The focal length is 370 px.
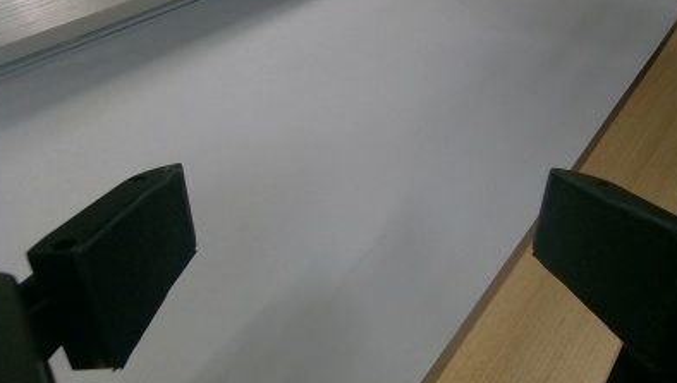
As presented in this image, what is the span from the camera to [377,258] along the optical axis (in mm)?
154

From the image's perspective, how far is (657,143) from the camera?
0.229 meters

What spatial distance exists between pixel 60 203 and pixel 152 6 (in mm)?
142

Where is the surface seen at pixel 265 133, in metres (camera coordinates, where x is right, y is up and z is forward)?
(-0.037, 0.030, 0.190)

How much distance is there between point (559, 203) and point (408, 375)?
3.14 inches

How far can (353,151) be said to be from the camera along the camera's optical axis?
18.7 cm

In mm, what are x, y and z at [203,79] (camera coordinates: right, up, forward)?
(-76, 63, 210)

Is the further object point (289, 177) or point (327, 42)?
point (327, 42)

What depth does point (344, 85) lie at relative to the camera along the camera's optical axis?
0.710ft

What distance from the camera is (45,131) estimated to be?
0.180 metres

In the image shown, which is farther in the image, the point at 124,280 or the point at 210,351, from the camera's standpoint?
the point at 210,351

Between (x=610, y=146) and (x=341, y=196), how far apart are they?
0.578 feet

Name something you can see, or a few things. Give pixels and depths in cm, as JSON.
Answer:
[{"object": "pale mat", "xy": [318, 114], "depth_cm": 20.0}, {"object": "wooden strip", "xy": [557, 327], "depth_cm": 16.0}]

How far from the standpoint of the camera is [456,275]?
0.152 meters

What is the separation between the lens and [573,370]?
0.150 meters

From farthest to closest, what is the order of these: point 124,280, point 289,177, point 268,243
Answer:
point 289,177
point 268,243
point 124,280

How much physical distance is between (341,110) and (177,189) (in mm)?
130

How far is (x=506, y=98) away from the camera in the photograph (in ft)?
0.721
